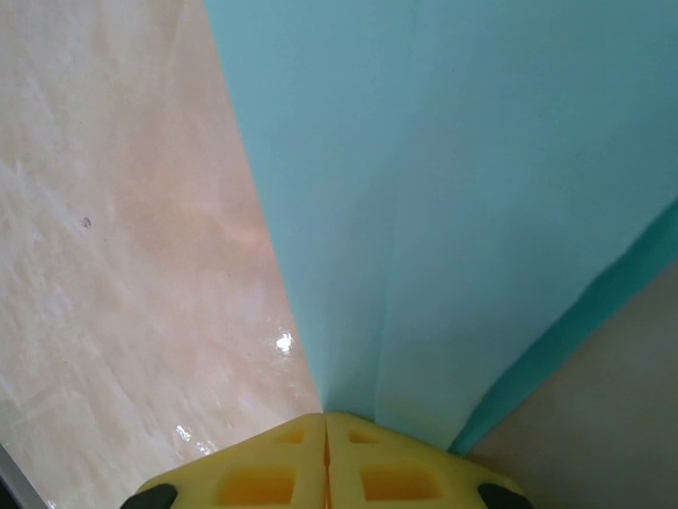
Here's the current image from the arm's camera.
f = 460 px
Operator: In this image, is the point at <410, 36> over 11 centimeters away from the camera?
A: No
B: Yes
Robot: A
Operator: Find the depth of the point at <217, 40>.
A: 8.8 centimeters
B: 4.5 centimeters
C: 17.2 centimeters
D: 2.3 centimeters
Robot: A
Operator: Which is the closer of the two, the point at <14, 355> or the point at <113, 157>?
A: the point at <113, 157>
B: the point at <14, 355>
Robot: A
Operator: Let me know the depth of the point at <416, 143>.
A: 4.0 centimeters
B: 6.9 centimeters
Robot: B
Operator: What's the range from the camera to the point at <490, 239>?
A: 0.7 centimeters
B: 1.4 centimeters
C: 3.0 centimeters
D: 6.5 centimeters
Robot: D
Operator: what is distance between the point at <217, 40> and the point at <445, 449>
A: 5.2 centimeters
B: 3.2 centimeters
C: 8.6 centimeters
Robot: C
